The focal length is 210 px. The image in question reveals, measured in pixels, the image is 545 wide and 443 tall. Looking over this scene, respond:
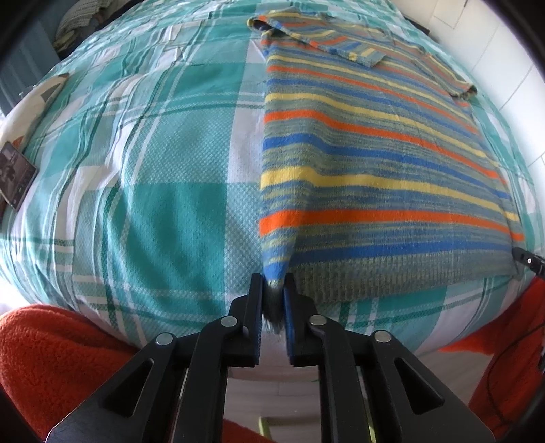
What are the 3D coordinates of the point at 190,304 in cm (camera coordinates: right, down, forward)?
(-5.0, 5.0, 12.0)

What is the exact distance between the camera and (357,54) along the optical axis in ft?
0.66

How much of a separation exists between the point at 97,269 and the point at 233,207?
4.54 inches

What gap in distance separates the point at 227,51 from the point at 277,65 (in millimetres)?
85

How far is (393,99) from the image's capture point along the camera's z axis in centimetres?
17.2

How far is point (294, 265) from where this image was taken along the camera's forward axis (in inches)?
4.83

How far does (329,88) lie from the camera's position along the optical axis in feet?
0.55

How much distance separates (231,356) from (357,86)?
0.25m

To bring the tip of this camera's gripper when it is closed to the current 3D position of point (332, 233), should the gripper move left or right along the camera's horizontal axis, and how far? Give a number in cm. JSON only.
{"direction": "right", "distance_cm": 3.9}

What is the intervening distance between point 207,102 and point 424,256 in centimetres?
22.1

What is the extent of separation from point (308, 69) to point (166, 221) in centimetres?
20.7

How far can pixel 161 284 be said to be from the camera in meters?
0.12

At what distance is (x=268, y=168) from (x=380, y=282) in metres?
0.10

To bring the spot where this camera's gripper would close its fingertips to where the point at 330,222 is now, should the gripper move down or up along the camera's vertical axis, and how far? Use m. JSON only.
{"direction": "up", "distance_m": 0.037}

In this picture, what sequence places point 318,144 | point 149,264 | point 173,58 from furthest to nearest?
point 173,58, point 318,144, point 149,264

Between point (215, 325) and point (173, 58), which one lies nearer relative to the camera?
point (215, 325)

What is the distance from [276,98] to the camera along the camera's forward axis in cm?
15.4

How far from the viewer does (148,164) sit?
0.14m

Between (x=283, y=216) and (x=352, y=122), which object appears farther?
(x=352, y=122)

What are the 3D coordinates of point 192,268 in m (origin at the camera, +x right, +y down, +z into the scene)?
(-0.049, 0.027, 0.123)

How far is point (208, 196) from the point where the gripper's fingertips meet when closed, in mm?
66

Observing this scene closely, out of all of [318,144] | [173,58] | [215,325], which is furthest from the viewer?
[173,58]

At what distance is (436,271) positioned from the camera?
0.394 feet

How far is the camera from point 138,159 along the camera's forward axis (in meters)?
0.14

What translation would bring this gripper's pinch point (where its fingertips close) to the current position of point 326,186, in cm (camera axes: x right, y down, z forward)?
(3.8, -6.0, 0.2)

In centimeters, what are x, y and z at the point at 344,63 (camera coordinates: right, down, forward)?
(9.4, -20.2, 19.3)

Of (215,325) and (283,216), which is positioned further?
(283,216)
